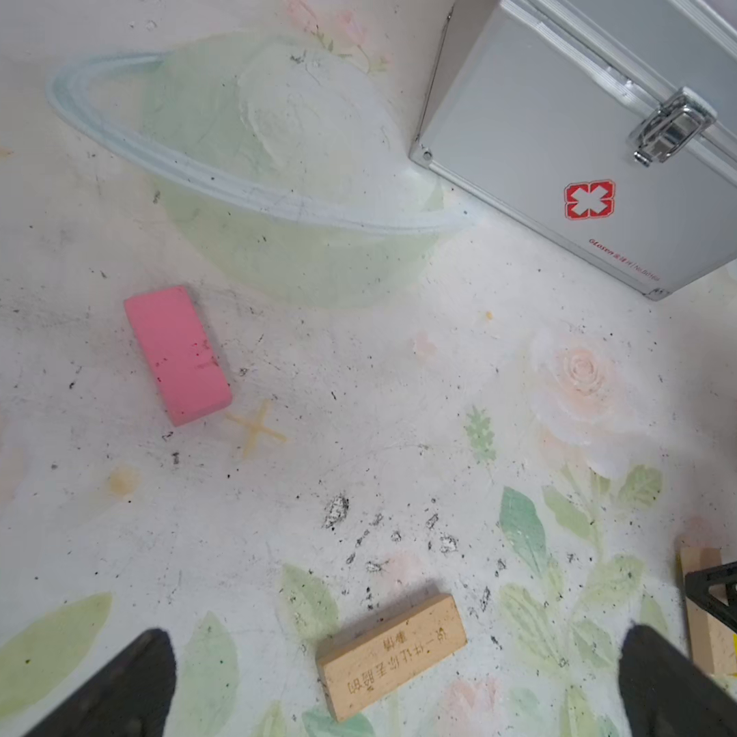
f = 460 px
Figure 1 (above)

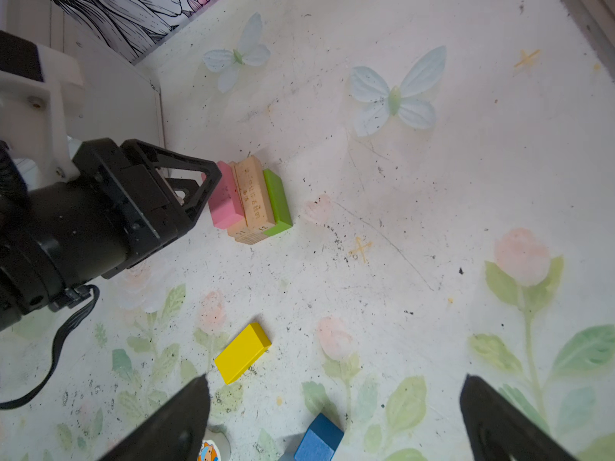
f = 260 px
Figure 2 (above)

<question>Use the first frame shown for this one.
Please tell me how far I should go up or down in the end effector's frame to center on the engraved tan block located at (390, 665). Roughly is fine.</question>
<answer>12 cm down</answer>
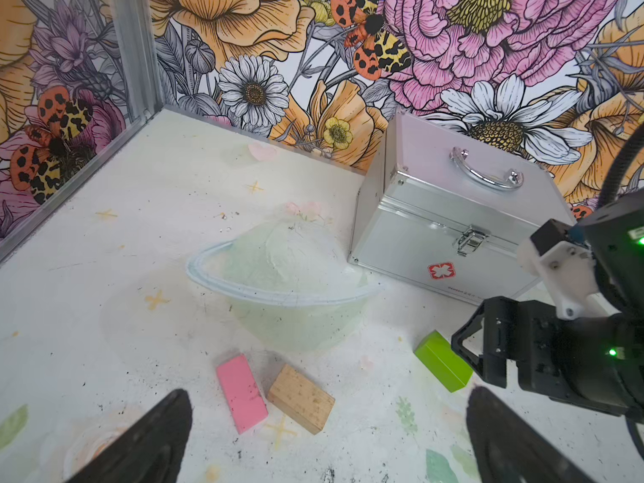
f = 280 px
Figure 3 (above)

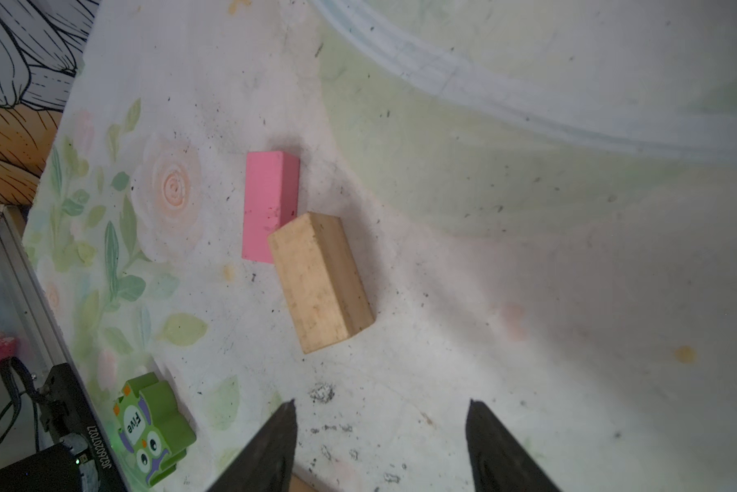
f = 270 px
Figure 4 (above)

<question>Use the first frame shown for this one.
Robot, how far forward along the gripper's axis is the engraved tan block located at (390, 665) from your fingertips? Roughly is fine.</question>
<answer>around 8 cm</answer>
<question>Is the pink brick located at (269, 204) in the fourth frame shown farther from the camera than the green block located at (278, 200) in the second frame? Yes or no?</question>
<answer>no</answer>
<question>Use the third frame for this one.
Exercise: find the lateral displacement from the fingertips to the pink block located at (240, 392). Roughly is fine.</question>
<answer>8 cm left</answer>
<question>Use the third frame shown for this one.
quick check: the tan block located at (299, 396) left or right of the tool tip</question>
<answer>left</answer>
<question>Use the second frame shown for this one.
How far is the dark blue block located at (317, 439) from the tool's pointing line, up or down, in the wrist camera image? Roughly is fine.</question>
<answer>16 cm down</answer>
